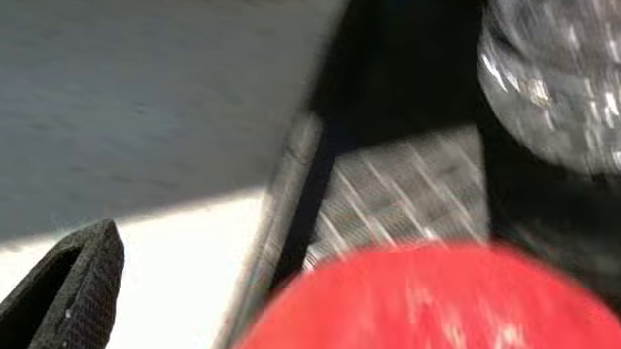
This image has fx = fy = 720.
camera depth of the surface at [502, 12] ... 19.2 cm
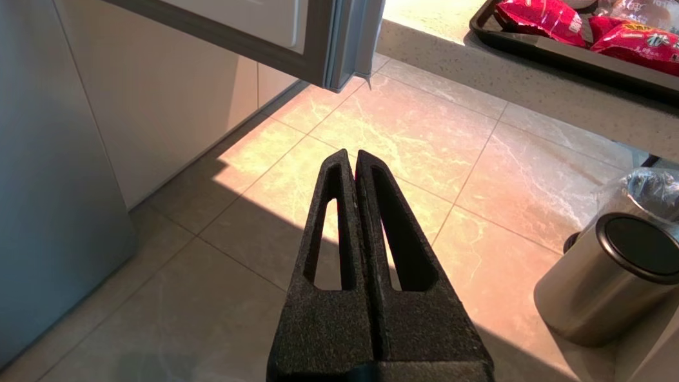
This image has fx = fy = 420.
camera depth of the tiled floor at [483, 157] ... 163.3 cm
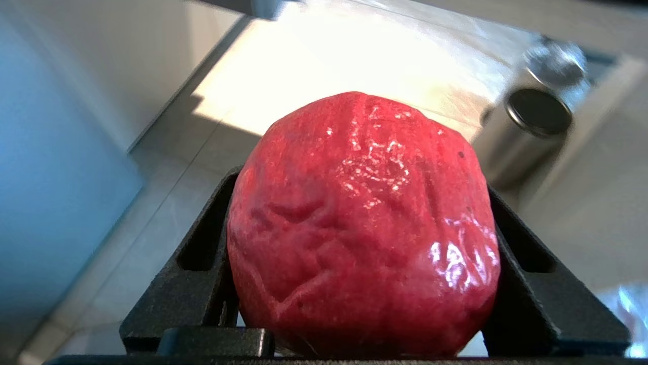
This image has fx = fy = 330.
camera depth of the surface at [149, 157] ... 118.6 cm
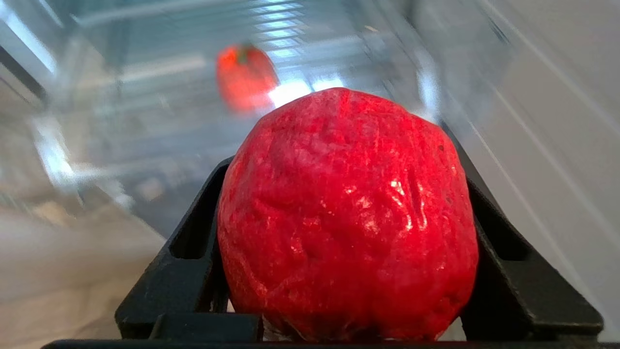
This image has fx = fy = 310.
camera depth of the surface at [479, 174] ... 34.0 cm
